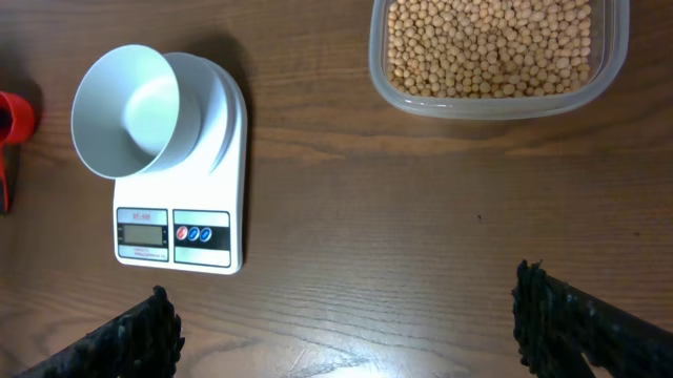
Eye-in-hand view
Operator: On which side should I place a label so it sits over the display, right or left?
Robot: left
Operator: Which image half, right or left, should the arm drop a lid in so it shares a side with the display?
Robot: left
Operator: If the camera rolled a full turn around its lens axis, which side of the image would the scale @ x=179, y=204 be on, right or left?
Robot: left
Operator: Suppose a robot must pull the bowl @ x=615, y=38, not push it, so it ends up further off-centre in the image. Which side of the bowl @ x=615, y=38 should the gripper hold, left or right?
Robot: right
